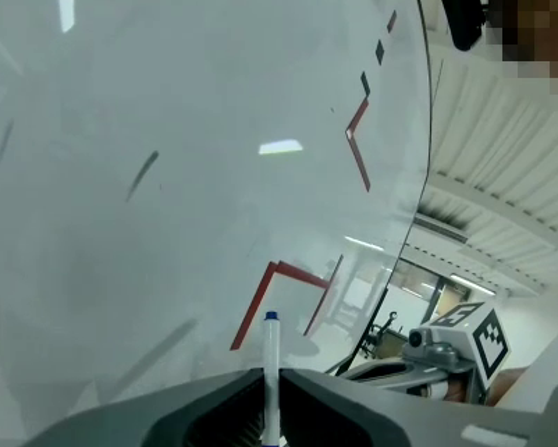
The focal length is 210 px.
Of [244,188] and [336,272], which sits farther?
[336,272]

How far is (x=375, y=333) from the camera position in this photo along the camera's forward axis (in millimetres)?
3820

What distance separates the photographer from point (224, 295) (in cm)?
12.9

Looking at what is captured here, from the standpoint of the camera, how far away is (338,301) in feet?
1.081

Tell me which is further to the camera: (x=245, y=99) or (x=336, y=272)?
(x=336, y=272)

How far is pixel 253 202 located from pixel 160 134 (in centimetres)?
6.5

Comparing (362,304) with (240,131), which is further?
(362,304)

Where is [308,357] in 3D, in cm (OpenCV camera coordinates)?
(5.2, 22.4, 30.6)

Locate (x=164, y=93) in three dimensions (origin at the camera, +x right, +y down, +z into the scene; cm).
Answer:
(-4.6, -5.5, 7.7)

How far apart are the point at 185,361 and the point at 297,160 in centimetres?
16.0

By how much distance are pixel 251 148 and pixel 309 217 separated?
8.7 cm

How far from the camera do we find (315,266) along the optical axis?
0.221 metres

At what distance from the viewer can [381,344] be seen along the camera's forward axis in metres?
3.668

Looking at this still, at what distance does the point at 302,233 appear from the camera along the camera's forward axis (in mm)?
184

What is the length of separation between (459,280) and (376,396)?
18.157 ft

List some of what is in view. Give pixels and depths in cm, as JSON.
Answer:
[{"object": "whiteboard marker", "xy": [272, 398], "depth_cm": 8.6}]

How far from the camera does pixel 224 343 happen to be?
13.9 cm

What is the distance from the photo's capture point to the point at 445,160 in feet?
8.116
